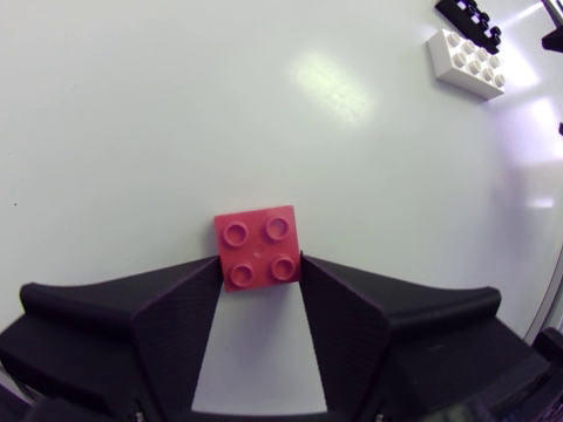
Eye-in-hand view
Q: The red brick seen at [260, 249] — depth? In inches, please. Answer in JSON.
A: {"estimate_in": 3.8}
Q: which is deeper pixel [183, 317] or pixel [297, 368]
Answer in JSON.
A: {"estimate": "pixel [297, 368]"}
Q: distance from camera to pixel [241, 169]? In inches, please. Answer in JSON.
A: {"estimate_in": 4.7}
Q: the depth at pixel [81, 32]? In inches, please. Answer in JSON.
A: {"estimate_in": 3.9}
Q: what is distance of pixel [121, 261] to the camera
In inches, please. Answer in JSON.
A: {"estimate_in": 4.4}
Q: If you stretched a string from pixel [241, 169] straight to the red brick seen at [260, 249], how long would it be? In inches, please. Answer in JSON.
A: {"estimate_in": 1.6}
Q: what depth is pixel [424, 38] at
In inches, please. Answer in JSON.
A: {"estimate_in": 5.3}
